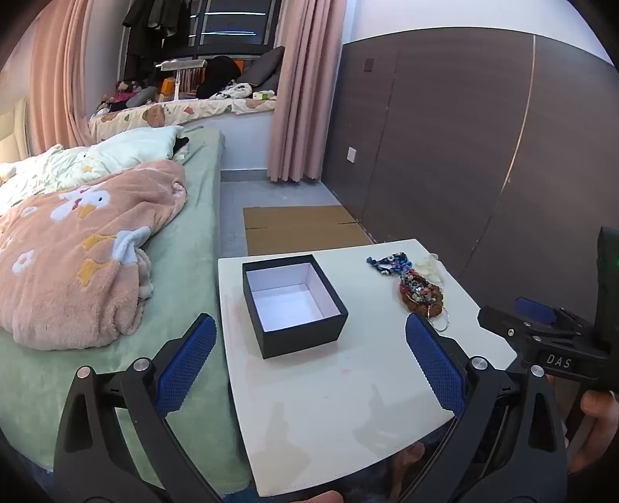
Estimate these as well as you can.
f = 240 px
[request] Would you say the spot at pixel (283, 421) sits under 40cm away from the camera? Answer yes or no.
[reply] Yes
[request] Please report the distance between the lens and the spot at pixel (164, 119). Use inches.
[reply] 50.2in
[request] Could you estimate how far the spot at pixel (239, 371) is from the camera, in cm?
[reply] 24.4cm
